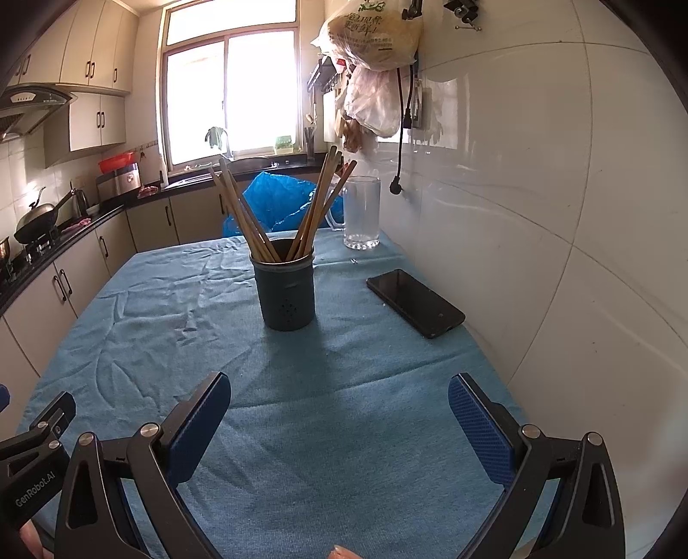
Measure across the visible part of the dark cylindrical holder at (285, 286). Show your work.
Real size: about 7.2 cm
Opposite edges: (258, 295), (314, 289)
Apparent size = sqrt((314 - 258)^2 + (295 - 289)^2) = 56 px
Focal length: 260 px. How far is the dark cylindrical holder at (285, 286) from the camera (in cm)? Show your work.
Depth = focal length * real size / apparent size = 260 * 7.2 / 56 = 33.4 cm
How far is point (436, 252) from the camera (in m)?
0.63
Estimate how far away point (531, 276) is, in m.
0.34
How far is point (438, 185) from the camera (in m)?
0.55
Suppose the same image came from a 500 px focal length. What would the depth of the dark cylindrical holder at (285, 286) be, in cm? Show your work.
Depth = focal length * real size / apparent size = 500 * 7.2 / 56 = 64.3 cm
